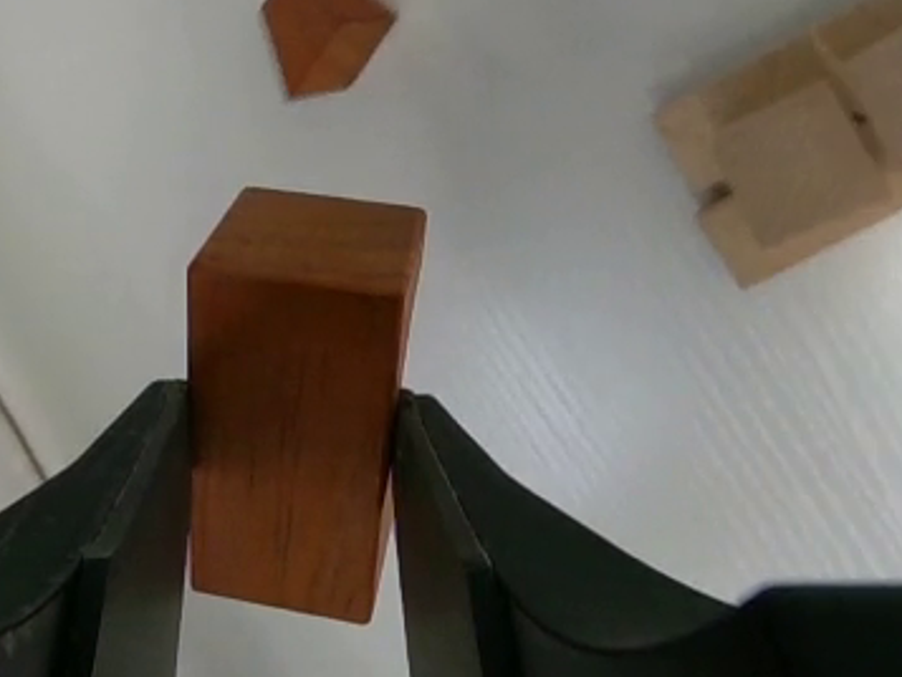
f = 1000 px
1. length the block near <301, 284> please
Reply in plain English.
around 2.5 in
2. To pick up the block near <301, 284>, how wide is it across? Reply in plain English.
Probably around 1.1 in.
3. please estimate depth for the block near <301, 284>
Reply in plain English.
I'd say 5.0 in.
